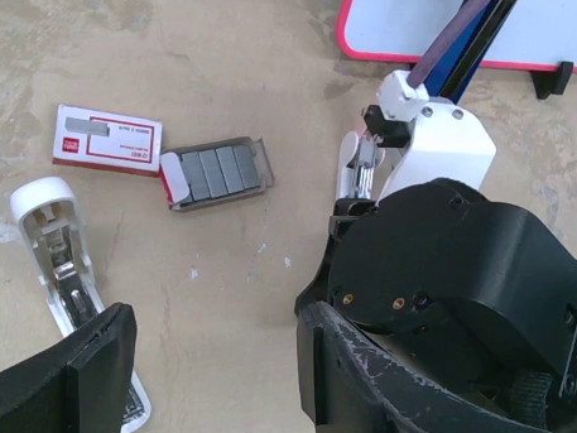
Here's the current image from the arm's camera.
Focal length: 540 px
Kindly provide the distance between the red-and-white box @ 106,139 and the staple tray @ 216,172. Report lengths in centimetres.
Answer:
7.8 centimetres
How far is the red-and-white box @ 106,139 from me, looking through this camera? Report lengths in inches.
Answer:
13.8 inches
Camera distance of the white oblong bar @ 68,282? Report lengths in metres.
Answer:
0.297 metres
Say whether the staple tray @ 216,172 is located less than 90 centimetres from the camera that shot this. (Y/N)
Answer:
Y
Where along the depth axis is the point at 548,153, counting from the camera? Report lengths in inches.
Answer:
21.2 inches
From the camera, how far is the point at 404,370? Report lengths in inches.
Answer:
3.9 inches
